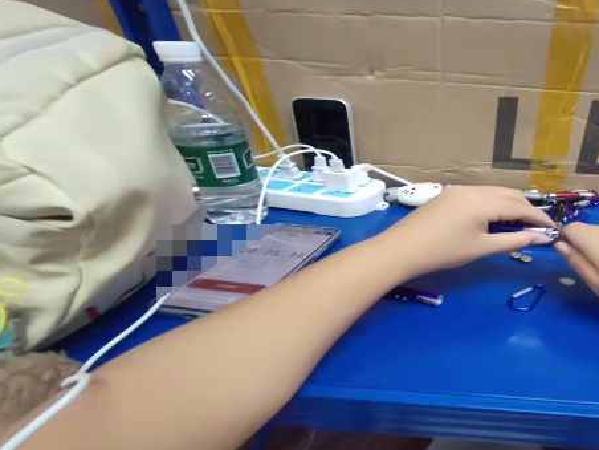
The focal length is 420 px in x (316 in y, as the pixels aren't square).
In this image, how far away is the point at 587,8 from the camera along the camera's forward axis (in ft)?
1.149

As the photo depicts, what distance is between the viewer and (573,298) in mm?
289

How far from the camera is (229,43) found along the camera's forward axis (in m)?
0.543

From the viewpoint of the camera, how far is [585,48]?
374 mm

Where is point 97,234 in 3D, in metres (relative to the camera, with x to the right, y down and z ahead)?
(-0.101, 0.007, 0.286)

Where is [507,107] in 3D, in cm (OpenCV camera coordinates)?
(23.4, -18.7, 45.1)

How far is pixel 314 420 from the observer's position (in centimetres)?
26.9

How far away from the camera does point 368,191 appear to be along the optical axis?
51.2 cm

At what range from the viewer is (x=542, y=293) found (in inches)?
11.69

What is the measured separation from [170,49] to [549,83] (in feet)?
1.209

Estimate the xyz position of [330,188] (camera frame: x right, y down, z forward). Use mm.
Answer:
(35, -55, 509)

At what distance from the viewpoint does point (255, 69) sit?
55.5 centimetres

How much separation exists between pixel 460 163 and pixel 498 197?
27.6 centimetres

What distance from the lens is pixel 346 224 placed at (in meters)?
0.504
